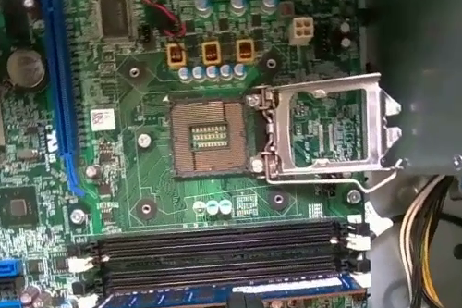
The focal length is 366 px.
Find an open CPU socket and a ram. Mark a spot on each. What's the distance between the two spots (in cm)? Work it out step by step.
Open CPU socket: at (209, 137), depth ~ 20.1 cm
Ram: at (162, 301), depth ~ 18.7 cm
Gap in the image plane ~ 8.9 cm
Depth gap = 20.1 - 18.7 = 1.4 cm
Straight-line distance = sqrt(gap in the image plane**2 + depth gap**2) = sqrt(8.9**2 + 1.4**2) = 9.0 cm
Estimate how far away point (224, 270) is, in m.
0.20
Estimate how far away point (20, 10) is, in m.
0.19
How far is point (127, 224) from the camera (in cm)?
20.6
